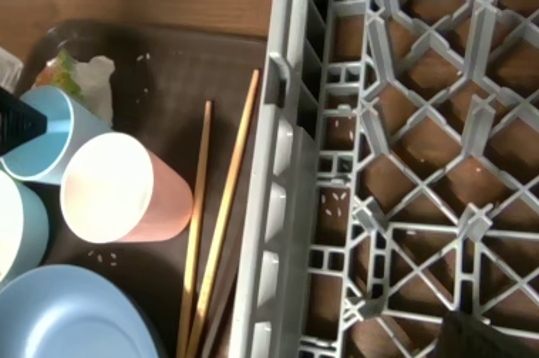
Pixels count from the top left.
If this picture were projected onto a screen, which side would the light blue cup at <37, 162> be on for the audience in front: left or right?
left

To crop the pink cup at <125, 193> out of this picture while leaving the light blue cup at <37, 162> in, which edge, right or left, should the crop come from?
right

